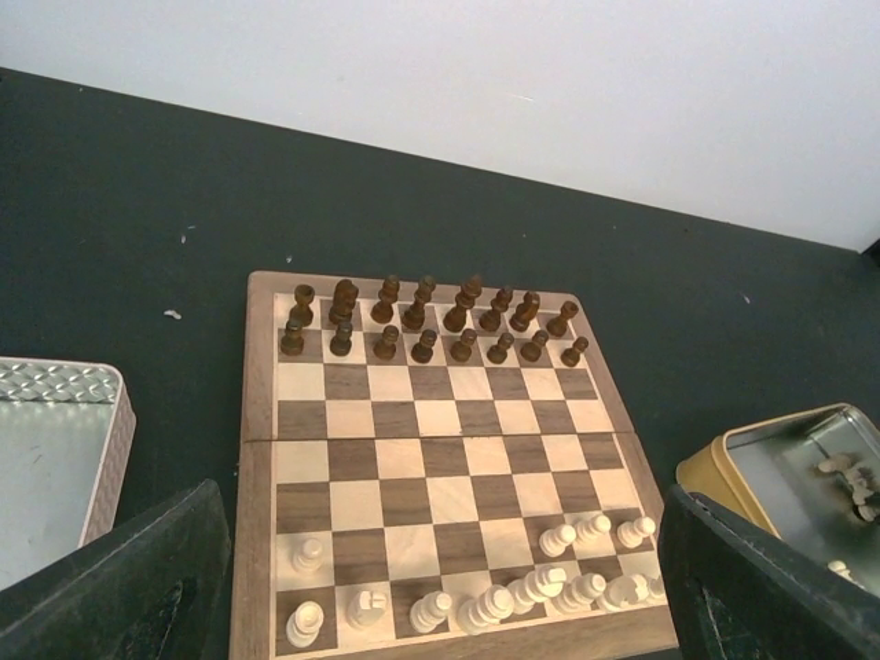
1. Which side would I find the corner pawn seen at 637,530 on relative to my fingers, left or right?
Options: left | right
right
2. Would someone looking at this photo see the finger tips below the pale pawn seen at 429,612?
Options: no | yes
no
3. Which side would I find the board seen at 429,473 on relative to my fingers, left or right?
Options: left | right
left
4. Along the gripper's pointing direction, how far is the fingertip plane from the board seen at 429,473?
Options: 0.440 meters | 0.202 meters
0.202 meters
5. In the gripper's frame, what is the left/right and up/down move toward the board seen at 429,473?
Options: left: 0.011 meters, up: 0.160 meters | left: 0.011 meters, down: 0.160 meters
left: 0.011 meters, down: 0.160 meters
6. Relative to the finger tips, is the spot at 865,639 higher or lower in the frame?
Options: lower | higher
lower
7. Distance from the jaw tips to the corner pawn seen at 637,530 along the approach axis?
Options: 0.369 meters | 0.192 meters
0.192 meters
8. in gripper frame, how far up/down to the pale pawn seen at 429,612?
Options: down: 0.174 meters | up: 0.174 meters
down: 0.174 meters
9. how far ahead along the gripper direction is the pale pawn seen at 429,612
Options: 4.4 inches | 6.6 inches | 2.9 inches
4.4 inches
